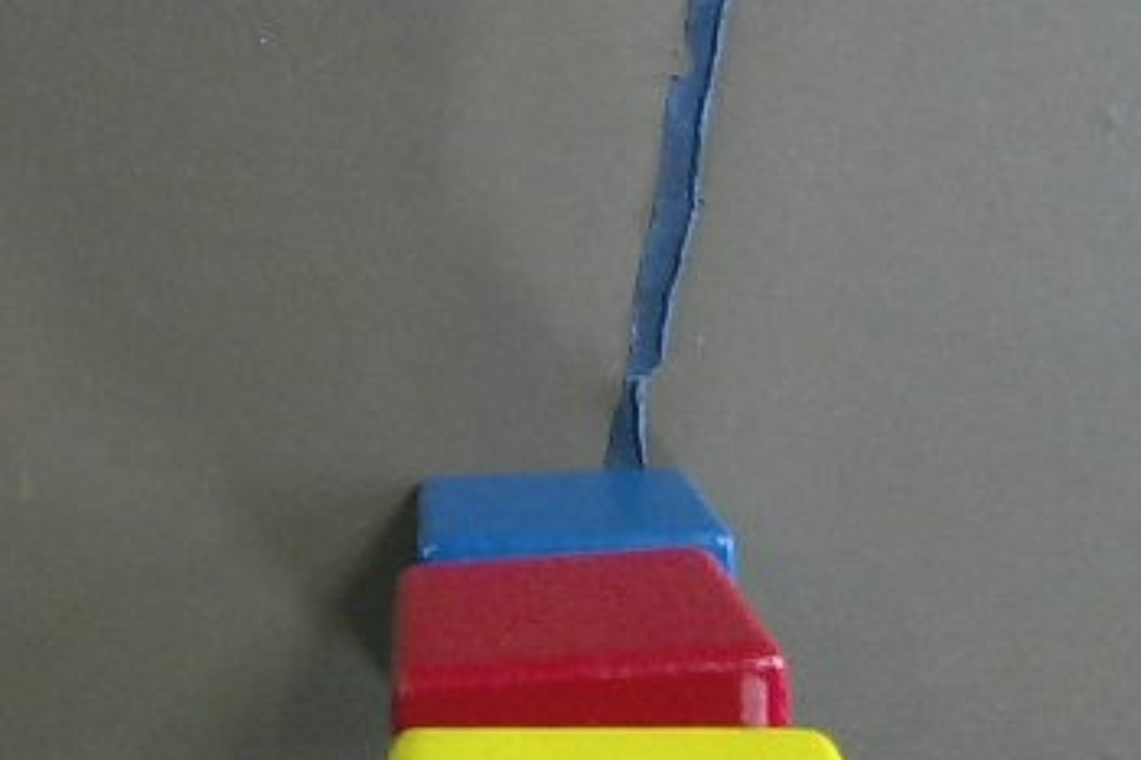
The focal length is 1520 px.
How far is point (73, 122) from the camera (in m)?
0.275
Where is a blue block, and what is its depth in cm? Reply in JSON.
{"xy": [451, 507], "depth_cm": 26.1}
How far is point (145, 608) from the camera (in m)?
0.281
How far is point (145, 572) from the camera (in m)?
0.281
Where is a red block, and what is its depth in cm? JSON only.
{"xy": [647, 637], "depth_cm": 19.7}
